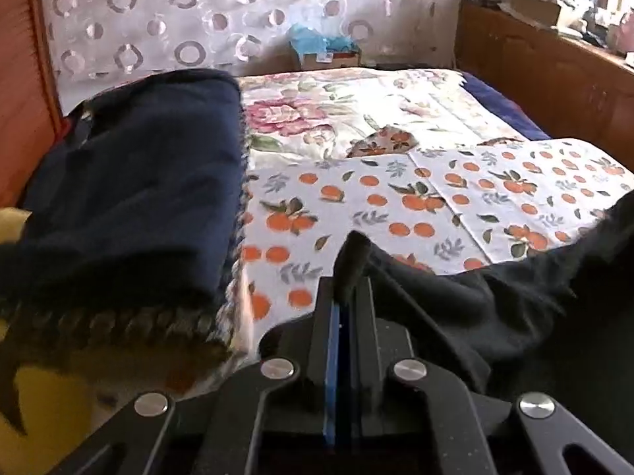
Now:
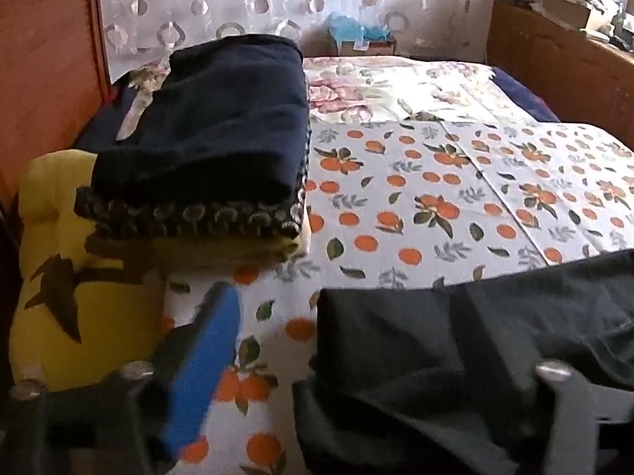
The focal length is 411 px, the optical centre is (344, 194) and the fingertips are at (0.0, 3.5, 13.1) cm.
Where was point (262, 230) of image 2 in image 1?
[185, 342]
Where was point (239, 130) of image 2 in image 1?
[153, 207]
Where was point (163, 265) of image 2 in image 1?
[86, 372]
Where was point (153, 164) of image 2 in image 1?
[54, 263]
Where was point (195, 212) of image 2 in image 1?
[103, 324]
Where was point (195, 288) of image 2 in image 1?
[123, 399]
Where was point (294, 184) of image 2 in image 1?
[218, 282]
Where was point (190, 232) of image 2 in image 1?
[103, 344]
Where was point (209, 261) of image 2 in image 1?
[136, 366]
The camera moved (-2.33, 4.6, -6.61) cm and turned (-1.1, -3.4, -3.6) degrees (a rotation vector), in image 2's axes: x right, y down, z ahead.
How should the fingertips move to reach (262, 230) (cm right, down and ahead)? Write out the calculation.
In image 1: (185, 342)
Lens distortion: too large to triangulate
Depth ~ 27.6 cm
Right of the camera = (x - centre x) * depth / focal length = (262 - 344) * 27.6 / 411 = -5.5 cm
Down from the camera = (y - centre y) * depth / focal length = (230 - 194) * 27.6 / 411 = 2.4 cm
Offset = (right, down, depth) - fingertips = (-5.5, 2.4, 27.6) - (0.0, 3.5, 13.1) = (-5.5, -1.1, 14.5) cm
Would the fingertips close on that exact spot? no
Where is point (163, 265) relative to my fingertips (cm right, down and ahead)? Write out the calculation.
In image 1: (86, 372)
Lens distortion: too large to triangulate
Depth ~ 28.3 cm
Right of the camera ~ -13.6 cm
Down from the camera ~ 5.4 cm
Offset = (right, down, depth) - fingertips = (-13.6, 5.4, 28.3) - (0.0, 3.5, 13.1) = (-13.6, 1.9, 15.2) cm
Would the fingertips close on that exact spot? no
